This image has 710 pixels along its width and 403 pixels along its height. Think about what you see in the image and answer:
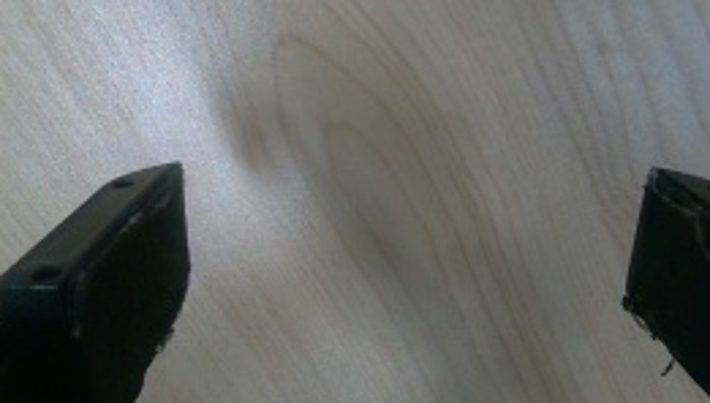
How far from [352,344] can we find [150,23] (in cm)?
8.9

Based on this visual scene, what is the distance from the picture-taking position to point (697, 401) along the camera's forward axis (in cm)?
15.7

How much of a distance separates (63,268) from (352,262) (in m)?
0.08

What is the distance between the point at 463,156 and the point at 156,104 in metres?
0.07

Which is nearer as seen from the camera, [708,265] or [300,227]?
[708,265]

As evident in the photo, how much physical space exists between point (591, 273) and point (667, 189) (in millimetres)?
59

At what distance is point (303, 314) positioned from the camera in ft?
0.48

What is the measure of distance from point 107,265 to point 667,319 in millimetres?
81

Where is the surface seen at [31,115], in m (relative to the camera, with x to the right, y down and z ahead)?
(-0.072, -0.019, 0.130)

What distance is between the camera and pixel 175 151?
0.13 metres

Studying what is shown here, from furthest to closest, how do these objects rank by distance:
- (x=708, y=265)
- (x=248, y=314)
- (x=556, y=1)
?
(x=248, y=314) → (x=556, y=1) → (x=708, y=265)

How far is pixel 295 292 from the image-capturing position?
0.473 feet

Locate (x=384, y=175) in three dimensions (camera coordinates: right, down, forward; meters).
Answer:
(0.007, -0.006, 0.136)

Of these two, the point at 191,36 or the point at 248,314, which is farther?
the point at 248,314

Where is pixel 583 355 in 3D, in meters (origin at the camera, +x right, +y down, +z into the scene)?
(0.058, 0.039, 0.152)

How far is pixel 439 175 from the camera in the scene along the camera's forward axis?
0.14 metres

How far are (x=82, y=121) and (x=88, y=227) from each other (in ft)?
0.21

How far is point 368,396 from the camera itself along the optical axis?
15.4 cm

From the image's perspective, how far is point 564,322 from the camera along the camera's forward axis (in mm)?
149

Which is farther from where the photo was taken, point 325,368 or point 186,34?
point 325,368

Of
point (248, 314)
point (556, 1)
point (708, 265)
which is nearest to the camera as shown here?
point (708, 265)

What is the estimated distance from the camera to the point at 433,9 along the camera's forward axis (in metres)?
0.12

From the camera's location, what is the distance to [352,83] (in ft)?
0.42
